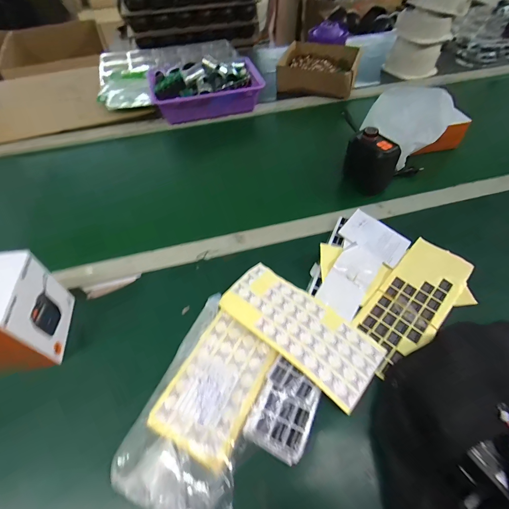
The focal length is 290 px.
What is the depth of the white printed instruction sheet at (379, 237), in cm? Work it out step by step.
Edge pixels: (345, 222), (402, 256)
True span ≈ 10.5 cm
Apparent span = √((402 - 345)² + (256 - 222)²) = 66 px
Depth = focal length · true span / apparent span = 290 · 10.5 / 66 = 46.1 cm
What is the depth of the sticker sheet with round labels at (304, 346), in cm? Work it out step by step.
Edge pixels: (240, 276), (368, 385)
True span ≈ 21.8 cm
Apparent span = √((368 - 240)² + (385 - 276)²) = 168 px
Depth = focal length · true span / apparent span = 290 · 21.8 / 168 = 37.6 cm
